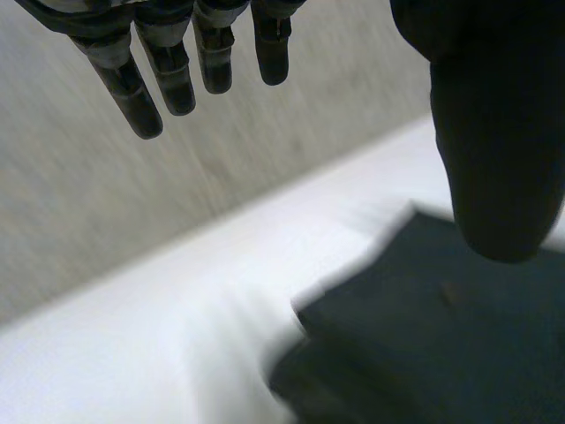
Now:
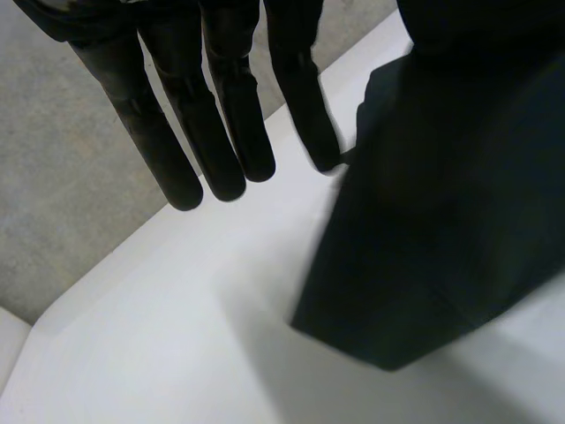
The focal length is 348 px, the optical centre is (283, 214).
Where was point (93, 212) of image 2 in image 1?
[5, 286]
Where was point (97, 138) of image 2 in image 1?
[31, 222]
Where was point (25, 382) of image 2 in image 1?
out of view
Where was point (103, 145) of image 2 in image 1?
[35, 229]
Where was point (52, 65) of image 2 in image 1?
[6, 156]
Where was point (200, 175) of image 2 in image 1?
[122, 270]
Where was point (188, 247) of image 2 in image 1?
[66, 368]
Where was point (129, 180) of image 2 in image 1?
[51, 264]
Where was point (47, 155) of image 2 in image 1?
out of view
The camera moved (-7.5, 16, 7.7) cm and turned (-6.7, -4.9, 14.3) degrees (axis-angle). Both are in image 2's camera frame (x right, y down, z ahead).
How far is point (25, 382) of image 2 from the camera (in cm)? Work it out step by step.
In image 1: out of view, so can't triangulate
Estimated depth ≈ 38.2 cm
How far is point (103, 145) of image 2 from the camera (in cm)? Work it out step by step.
In image 1: (35, 229)
Lens distortion: small
With the camera's turn undone = (35, 229) rotated by (6.7, 4.9, -14.3) degrees = (84, 243)
Disparity in y = 243 − 145 = 98 px
Pixels from centre = 243 − 214 = 29 px
Depth = (focal length × move down − pixels from centre × move ahead) / disparity = (348 × 16 − 29 × 7.7) / 98 = (5568 − 223.3) / 98 = 5344.7 / 98 = 54.5 cm
